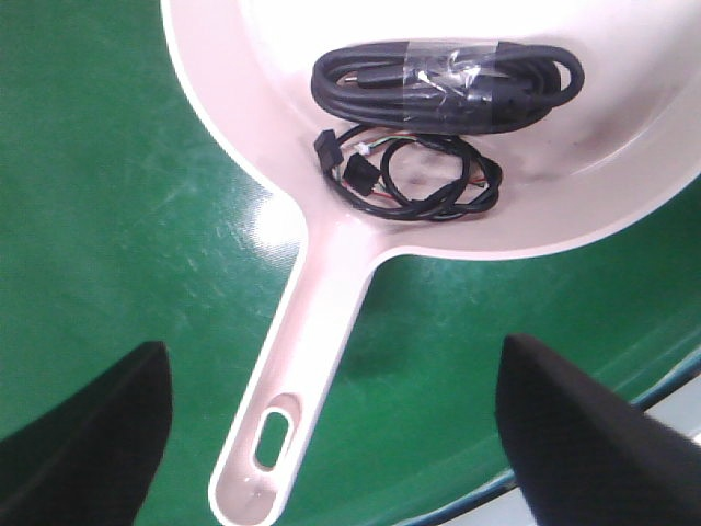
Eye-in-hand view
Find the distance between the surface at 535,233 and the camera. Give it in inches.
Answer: 7.4 in
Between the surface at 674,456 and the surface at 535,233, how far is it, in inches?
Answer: 4.7 in
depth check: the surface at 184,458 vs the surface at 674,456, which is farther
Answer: the surface at 184,458
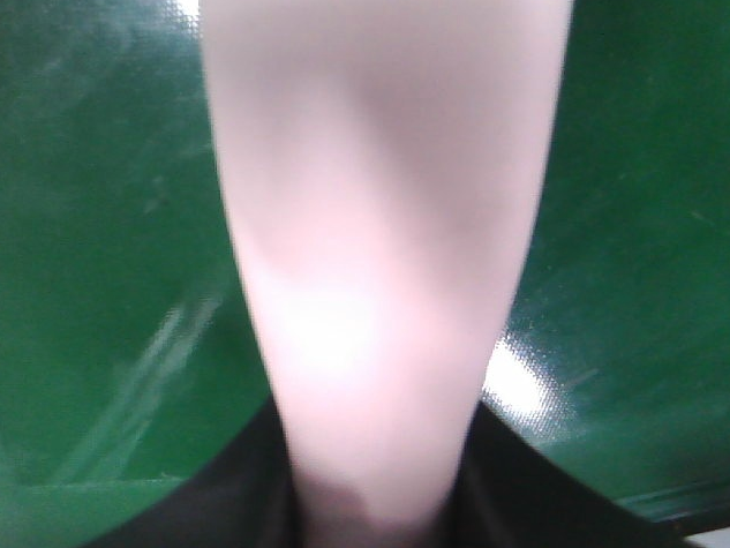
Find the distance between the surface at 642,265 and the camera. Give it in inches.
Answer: 6.0 in
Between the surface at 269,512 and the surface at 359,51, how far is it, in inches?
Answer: 2.1 in
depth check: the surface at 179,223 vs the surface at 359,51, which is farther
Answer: the surface at 179,223
